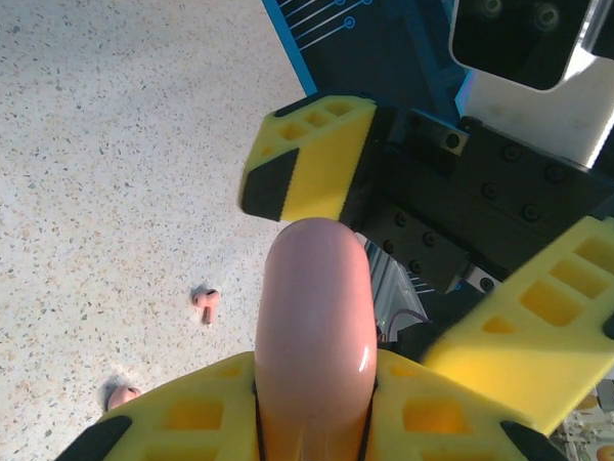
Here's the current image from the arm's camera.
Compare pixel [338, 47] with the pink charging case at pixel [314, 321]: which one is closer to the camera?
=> The pink charging case at pixel [314, 321].
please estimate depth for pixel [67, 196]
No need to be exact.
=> 11 inches.
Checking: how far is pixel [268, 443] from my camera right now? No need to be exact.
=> 3 inches.
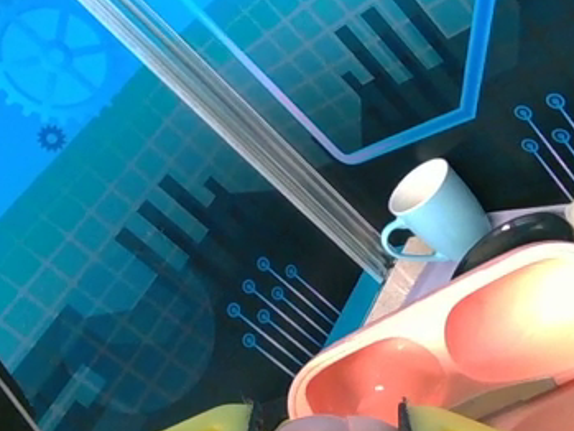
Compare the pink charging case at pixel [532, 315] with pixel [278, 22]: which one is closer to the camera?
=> The pink charging case at pixel [532, 315].
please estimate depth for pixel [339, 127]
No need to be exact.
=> 31 inches.
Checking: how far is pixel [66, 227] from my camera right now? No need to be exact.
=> 29 inches.
